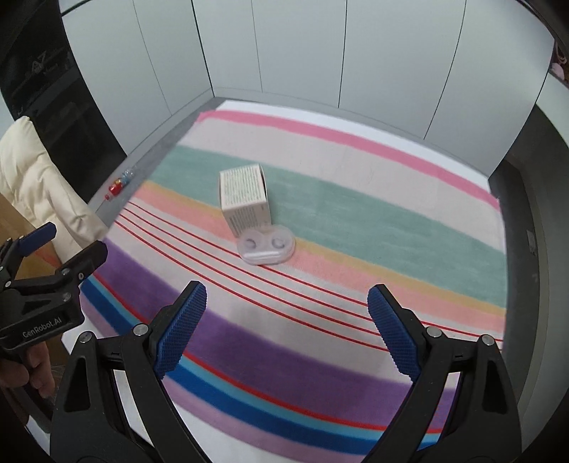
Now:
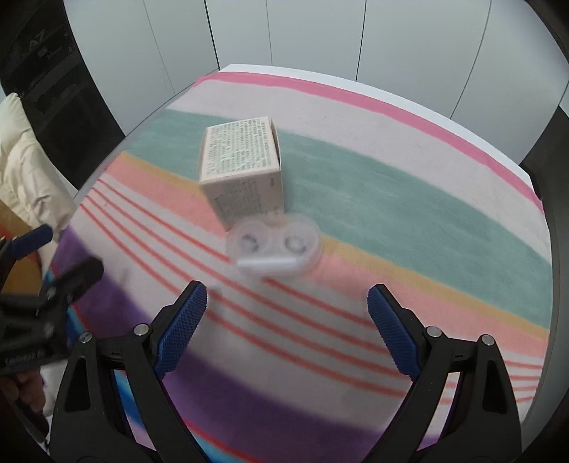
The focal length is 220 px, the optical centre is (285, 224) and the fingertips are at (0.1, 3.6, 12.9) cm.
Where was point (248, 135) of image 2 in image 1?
[247, 179]
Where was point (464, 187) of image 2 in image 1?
[409, 197]
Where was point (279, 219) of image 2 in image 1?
[268, 229]
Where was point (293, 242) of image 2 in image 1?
[276, 242]
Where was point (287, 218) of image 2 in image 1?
[273, 227]
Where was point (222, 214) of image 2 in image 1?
[233, 227]
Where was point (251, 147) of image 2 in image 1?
[249, 187]
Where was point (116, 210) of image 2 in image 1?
[146, 223]
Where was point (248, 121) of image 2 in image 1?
[246, 169]
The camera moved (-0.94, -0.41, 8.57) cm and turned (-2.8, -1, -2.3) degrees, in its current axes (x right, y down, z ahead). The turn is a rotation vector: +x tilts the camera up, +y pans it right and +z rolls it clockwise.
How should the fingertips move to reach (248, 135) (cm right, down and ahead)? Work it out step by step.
Match in image 1: (247, 179)
Lens distortion: too large to triangulate
Estimated depth ≈ 11.7 cm
Right of the camera ≈ -2.1 cm
Down from the camera ≈ -5.1 cm
Offset = (right, down, depth) - fingertips = (-2.1, -5.1, 11.7) - (0.1, 3.6, 12.9) = (-2.2, -8.7, -1.2) cm
Between the fingers? no
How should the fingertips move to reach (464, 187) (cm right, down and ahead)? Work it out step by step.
Match in image 1: (409, 197)
Lens distortion: too large to triangulate
Estimated depth ≈ 15.9 cm
Right of the camera ≈ 17.6 cm
Down from the camera ≈ -3.6 cm
Offset = (right, down, depth) - fingertips = (17.6, -3.6, 15.9) - (0.1, 3.6, 12.9) = (17.5, -7.2, 3.0) cm
Between the fingers? no
